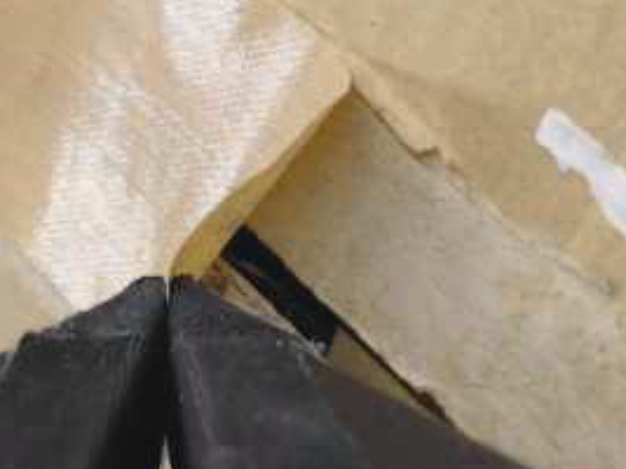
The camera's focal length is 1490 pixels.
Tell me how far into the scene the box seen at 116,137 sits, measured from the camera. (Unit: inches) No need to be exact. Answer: Depth: 7 in.
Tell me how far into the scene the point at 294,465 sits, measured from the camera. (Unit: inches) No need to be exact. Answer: Depth: 3 in.
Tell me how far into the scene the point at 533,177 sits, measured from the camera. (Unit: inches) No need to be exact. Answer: Depth: 6 in.
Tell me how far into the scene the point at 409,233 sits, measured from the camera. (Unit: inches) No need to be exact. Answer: Depth: 6 in.
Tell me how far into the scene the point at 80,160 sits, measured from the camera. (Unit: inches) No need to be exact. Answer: Depth: 7 in.
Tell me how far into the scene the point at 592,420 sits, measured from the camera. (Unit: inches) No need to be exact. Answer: Depth: 6 in.
